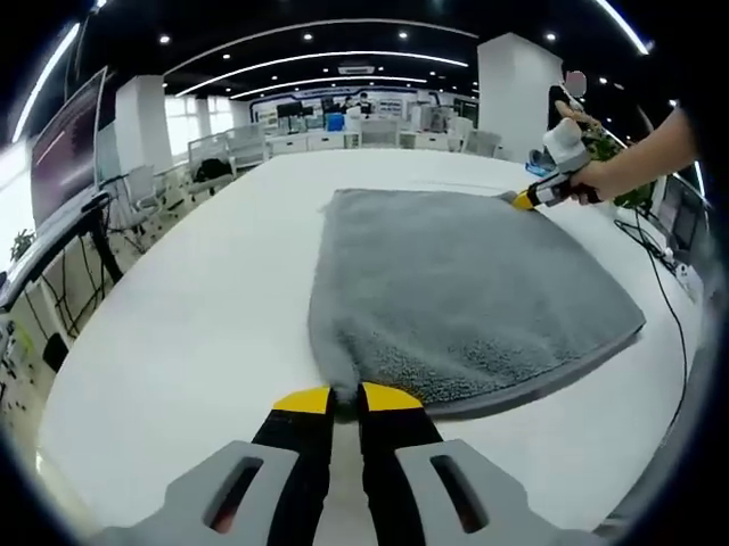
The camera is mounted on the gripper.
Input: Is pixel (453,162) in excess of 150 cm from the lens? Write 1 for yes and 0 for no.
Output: 0
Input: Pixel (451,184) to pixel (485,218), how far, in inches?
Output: approx 8.5 in
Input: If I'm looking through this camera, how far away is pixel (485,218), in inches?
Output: Its depth is about 11.0 in.
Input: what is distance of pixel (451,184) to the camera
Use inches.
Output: Maybe 18.1 in.
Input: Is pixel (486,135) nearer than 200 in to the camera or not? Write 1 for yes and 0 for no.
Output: 1
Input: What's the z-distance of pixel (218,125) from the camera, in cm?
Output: 460.8 cm from the camera.
